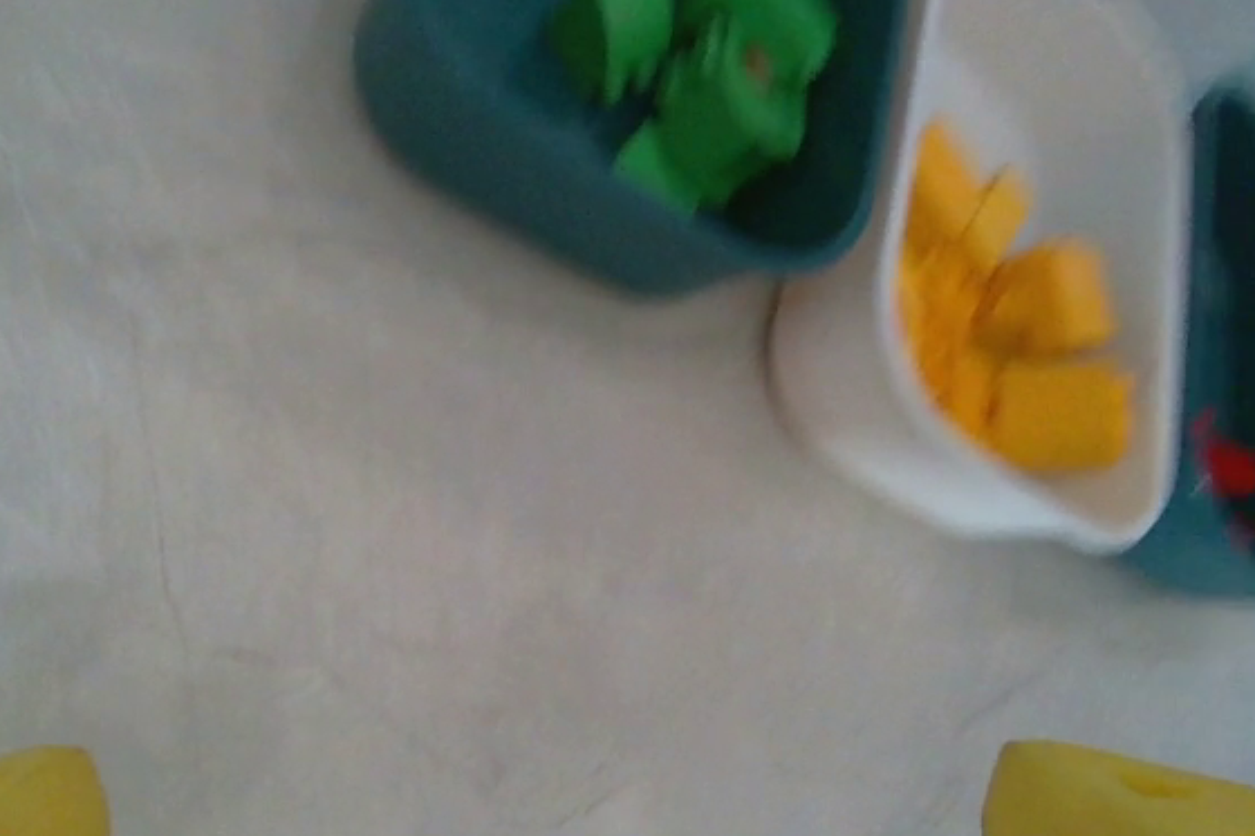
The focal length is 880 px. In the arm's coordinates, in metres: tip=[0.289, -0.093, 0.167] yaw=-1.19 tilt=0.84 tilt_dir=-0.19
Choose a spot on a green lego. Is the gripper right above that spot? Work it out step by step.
Green lego: at (610, 32)
Spot straight below the gripper: (228, 719)
Error right in the picture ≈ 0.095 m
Error up in the picture ≈ 0.207 m
Picture right, in the arm's axes = (cos(yaw), sin(yaw)) = (cos(-1.19), sin(-1.19)) = (0.372, -0.928)
Picture up, in the arm's axes = (-sin(yaw), cos(yaw)) = (0.928, 0.372)
Move = error right × picture right + error up × picture up = 0.095 × (0.372, -0.928) + 0.207 × (0.928, 0.372) = (0.227, -0.011) m
Goal = tip + move = (0.289, -0.093) + (0.227, -0.011) = (0.516, -0.104) m
Distance to move = √(0.227² + (-0.011)²) = 0.227 m
Lined up (within 0.02 m)? 0.227 ≥ 0.02, so no
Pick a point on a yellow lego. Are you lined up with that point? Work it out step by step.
Yellow lego: at (1065, 411)
Spot straight below the gripper: (228, 719)
Error right in the picture ≈ 0.292 m
Error up in the picture ≈ 0.105 m
Picture right, in the arm's axes = (cos(yaw), sin(yaw)) = (cos(-1.19), sin(-1.19)) = (0.372, -0.928)
Picture up, in the arm's axes = (-sin(yaw), cos(yaw)) = (0.928, 0.372)
Move = error right × picture right + error up × picture up = 0.292 × (0.372, -0.928) + 0.105 × (0.928, 0.372) = (0.206, -0.232) m
Goal = tip + move = (0.289, -0.093) + (0.206, -0.232) = (0.495, -0.325) m
Distance to move = √(0.206² + (-0.232)²) = 0.310 m
Lined up (within 0.02 m)? 0.310 ≥ 0.02, so no
